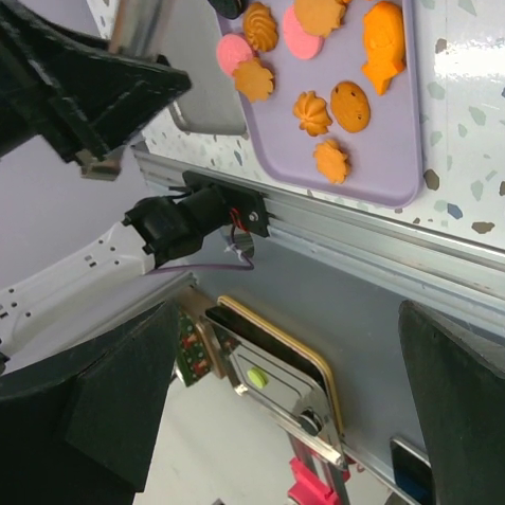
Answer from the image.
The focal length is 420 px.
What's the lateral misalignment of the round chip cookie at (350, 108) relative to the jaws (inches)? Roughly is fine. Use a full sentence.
Laterally, the round chip cookie at (350, 108) lies away from the gripper tips by 2 in to the right.
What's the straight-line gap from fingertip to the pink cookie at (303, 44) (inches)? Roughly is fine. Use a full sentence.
Measured from the fingertips, the pink cookie at (303, 44) is 11 in away.
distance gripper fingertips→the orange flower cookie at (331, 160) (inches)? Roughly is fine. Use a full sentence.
The straight-line distance between the gripper tips and the orange flower cookie at (331, 160) is 11 in.
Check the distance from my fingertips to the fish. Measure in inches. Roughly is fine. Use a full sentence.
The gap from the gripper tips to the fish is around 9 in.
